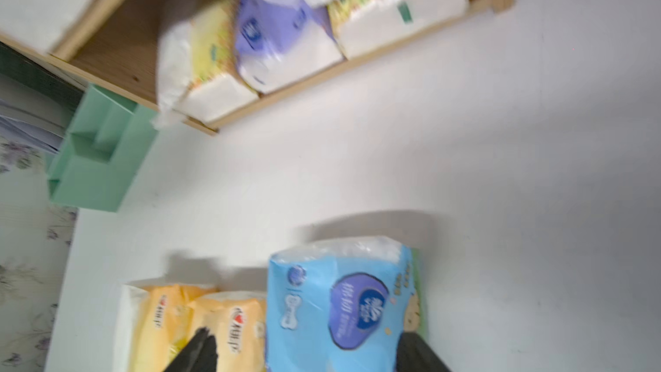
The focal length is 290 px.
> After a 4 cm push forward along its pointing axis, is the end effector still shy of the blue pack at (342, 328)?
Yes
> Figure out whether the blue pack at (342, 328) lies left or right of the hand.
That's right.
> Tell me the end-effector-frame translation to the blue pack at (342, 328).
The gripper should go 2.6 cm to the right, 7.1 cm down and 6.4 cm forward.
